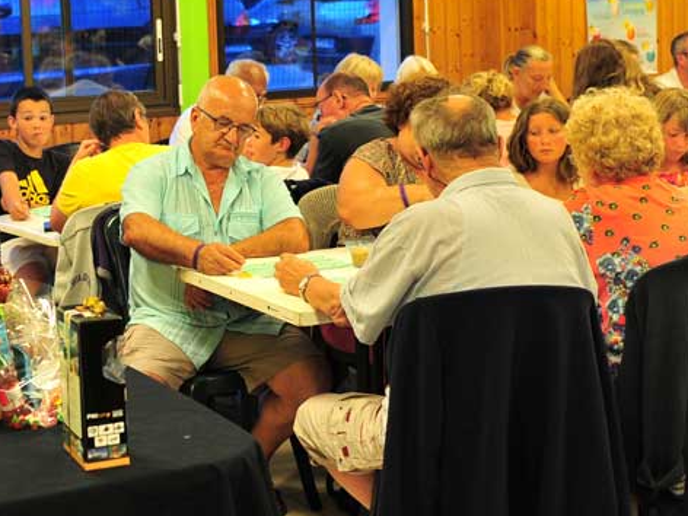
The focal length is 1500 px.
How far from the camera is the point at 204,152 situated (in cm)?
398

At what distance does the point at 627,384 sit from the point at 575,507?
14.2 inches

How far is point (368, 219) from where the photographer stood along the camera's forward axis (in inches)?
167

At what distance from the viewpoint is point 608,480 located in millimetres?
2982

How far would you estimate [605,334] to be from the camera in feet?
11.4

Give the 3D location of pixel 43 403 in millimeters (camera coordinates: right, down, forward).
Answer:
(-503, 243, 2480)

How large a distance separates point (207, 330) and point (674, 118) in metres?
1.51

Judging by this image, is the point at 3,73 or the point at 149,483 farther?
the point at 3,73

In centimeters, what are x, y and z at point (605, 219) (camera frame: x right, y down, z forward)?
(59, -9, 347)

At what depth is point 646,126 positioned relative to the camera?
3.49m

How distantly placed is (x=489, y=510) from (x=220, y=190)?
143 centimetres

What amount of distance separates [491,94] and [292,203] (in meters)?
1.62

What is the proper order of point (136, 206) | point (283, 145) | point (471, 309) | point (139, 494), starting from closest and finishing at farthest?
point (139, 494)
point (471, 309)
point (136, 206)
point (283, 145)

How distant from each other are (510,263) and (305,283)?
67 centimetres

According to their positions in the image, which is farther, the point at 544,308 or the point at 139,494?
the point at 544,308

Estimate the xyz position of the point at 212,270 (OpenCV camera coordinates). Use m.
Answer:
(-0.33, 0.03, 3.79)

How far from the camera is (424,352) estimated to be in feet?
9.45

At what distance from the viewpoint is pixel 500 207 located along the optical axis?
115 inches

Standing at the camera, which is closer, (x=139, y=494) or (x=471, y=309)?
(x=139, y=494)

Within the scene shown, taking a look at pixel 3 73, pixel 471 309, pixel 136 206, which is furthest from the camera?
pixel 3 73

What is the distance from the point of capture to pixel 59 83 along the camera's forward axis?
748 cm

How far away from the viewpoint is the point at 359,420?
334cm

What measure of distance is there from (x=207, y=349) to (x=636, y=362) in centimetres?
122
